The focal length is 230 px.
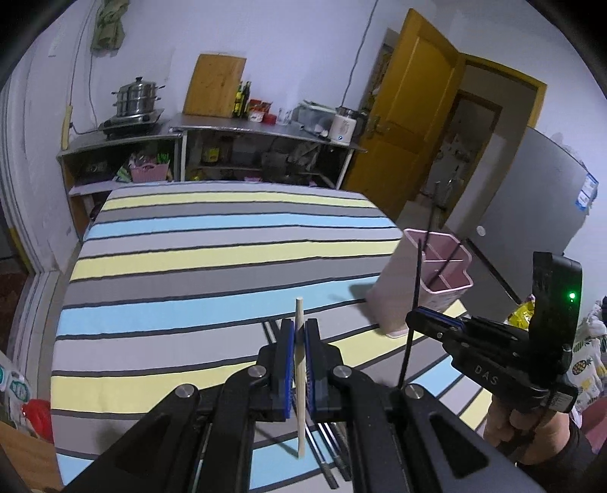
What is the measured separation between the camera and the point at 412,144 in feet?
5.186

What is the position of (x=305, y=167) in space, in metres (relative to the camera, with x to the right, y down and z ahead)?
(0.036, -0.741, 1.660)

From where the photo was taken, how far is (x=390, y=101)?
123.9cm

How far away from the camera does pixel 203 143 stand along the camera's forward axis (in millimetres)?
1251

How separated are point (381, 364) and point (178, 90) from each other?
170.6 centimetres

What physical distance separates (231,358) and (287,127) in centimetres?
146.6

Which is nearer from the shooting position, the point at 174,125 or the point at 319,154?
the point at 174,125

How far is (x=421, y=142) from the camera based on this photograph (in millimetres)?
1601

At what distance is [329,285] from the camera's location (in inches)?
15.30

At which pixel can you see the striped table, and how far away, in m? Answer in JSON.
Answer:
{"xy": [190, 266], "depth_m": 0.339}

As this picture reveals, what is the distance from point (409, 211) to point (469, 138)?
5.764ft

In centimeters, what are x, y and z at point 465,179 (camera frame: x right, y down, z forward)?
(221.4, -114.6, 240.1)

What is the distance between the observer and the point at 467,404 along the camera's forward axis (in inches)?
10.46

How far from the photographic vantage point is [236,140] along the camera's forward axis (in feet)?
4.418

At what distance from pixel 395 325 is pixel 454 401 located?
0.176 meters

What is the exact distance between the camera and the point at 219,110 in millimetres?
1181

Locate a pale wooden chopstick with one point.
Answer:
(300,383)

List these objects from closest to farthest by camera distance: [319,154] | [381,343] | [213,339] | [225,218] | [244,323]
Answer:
[213,339] → [244,323] → [381,343] → [225,218] → [319,154]

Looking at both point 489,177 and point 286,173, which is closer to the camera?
point 286,173
